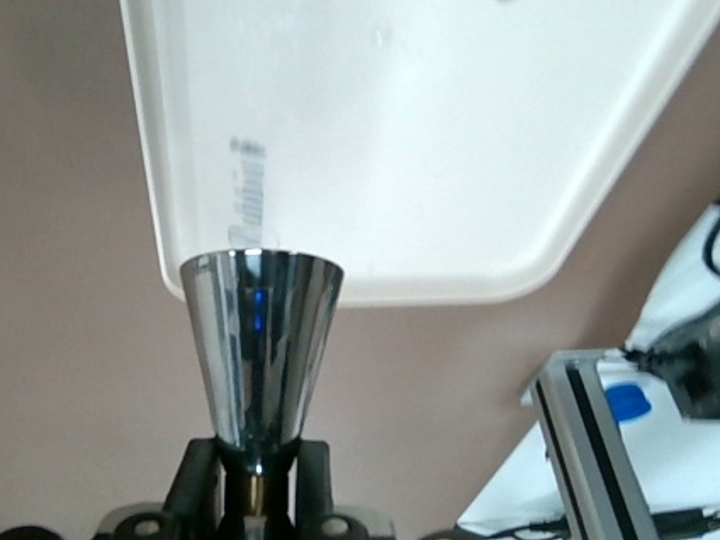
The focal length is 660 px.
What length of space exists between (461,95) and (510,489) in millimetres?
576

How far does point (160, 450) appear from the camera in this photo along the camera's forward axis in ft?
1.874

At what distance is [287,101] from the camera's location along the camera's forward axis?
0.276m

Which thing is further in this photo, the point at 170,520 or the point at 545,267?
the point at 545,267

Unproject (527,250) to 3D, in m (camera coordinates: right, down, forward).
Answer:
(0.095, -0.011, 0.388)

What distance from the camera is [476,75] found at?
27.9 centimetres

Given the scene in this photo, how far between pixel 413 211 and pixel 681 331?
0.242 metres

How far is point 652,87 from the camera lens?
0.299m

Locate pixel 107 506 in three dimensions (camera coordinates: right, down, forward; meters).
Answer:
(-0.268, 0.252, 0.679)

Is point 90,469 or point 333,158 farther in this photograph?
point 90,469

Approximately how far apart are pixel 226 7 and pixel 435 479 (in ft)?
1.915

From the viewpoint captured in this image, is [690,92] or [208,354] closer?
[208,354]

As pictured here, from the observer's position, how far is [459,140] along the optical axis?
309 millimetres

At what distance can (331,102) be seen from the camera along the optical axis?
0.920 feet

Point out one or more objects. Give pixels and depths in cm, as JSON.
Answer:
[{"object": "shiny metal cone cup", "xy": [260, 359], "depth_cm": 14.0}]

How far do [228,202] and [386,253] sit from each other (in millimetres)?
98

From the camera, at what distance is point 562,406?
48.8 cm

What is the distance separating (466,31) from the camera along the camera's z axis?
0.261m
